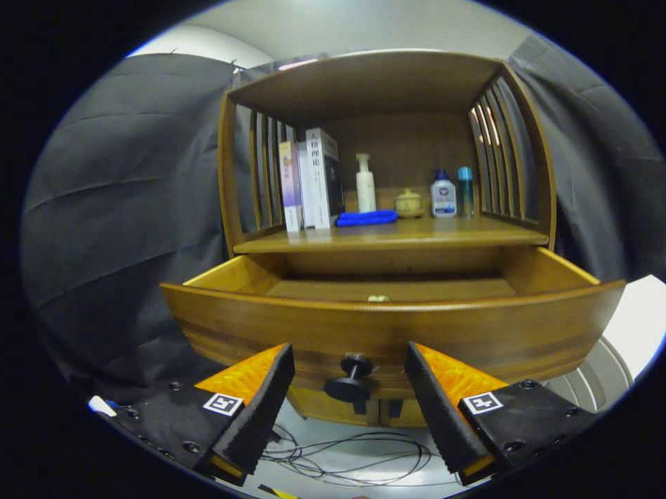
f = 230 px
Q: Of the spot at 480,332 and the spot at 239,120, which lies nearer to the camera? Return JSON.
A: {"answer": "spot at 480,332"}
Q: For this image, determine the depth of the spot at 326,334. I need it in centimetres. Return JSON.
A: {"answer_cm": 17.0}
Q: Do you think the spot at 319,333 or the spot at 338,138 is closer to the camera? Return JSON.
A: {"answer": "spot at 319,333"}
